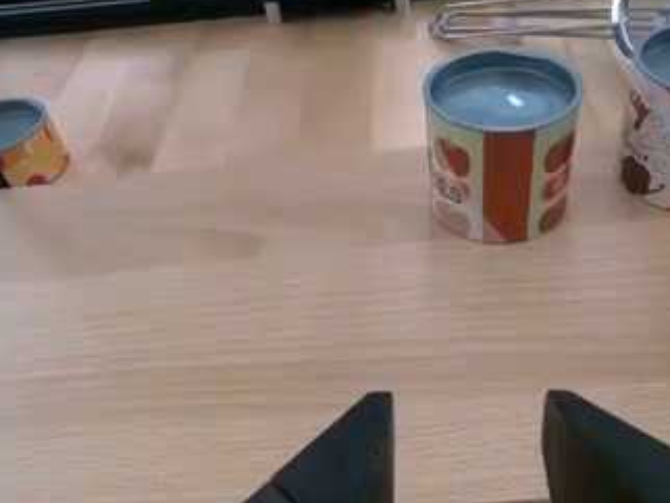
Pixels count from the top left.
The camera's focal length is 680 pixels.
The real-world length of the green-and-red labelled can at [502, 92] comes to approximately 8.4 centimeters.
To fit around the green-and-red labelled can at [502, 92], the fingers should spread 5.7 centimeters.
